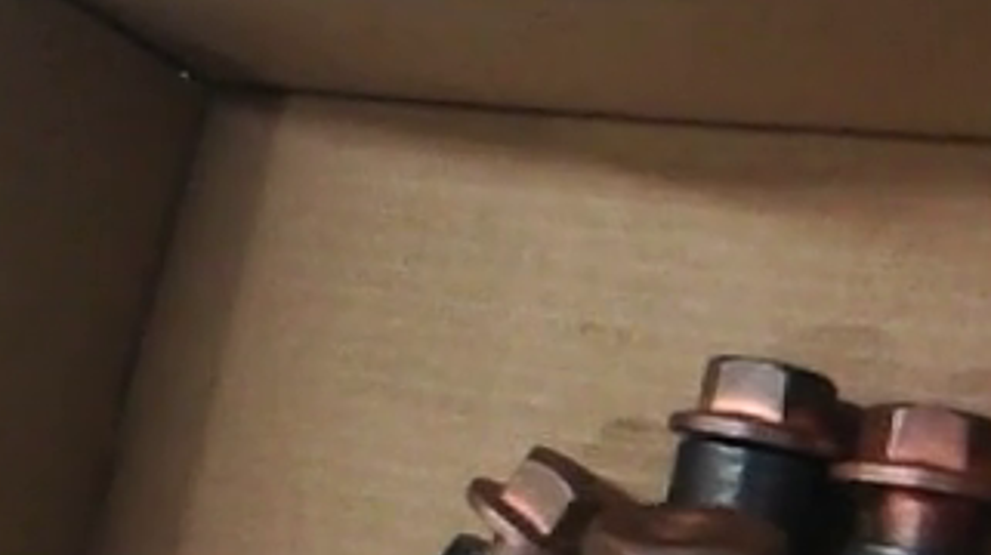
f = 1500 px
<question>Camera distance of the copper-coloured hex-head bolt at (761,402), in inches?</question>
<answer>roughly 6.5 in</answer>
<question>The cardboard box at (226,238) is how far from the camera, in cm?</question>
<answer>roughly 21.0 cm</answer>
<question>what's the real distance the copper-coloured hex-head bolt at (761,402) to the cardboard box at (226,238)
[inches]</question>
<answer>roughly 3.5 in</answer>
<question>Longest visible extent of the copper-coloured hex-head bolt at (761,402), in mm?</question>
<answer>roughly 16 mm</answer>
